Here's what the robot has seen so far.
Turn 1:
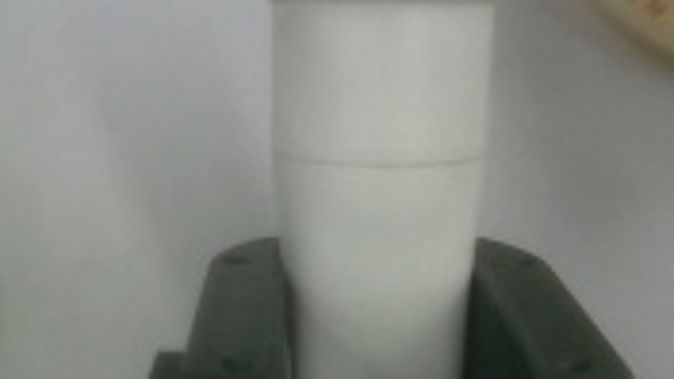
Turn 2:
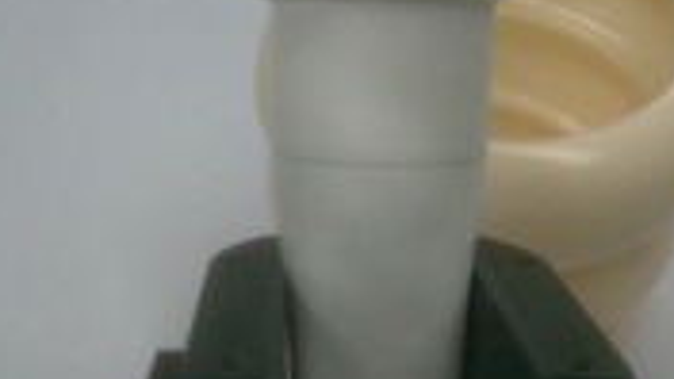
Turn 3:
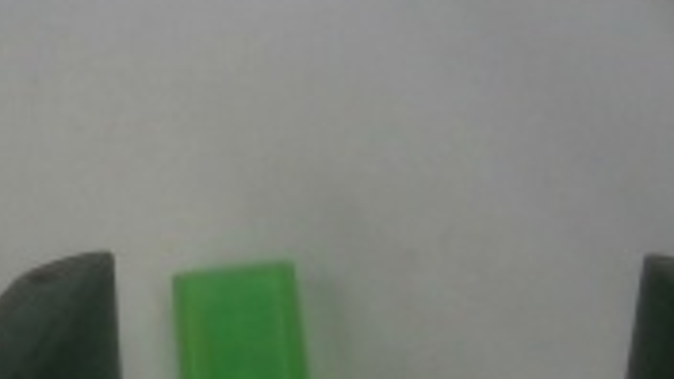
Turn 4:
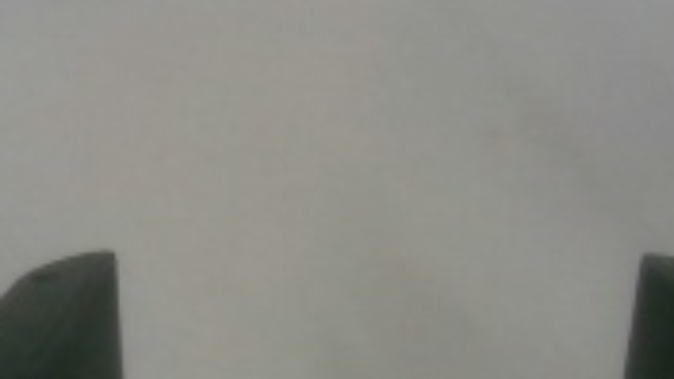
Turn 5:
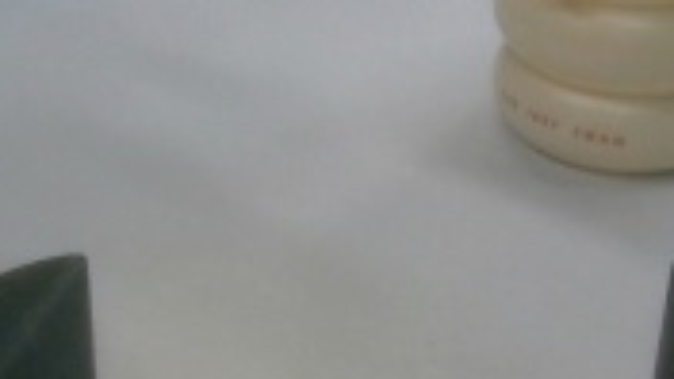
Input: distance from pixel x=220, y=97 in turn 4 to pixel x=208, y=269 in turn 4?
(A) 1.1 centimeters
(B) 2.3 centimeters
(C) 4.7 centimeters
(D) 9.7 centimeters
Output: (C) 4.7 centimeters
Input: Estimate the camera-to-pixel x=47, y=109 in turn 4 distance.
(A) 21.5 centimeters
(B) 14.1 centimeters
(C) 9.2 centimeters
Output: (A) 21.5 centimeters
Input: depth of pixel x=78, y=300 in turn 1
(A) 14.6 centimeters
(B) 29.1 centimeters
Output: (A) 14.6 centimeters
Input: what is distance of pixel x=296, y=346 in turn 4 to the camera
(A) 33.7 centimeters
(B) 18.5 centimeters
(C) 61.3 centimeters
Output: (B) 18.5 centimeters
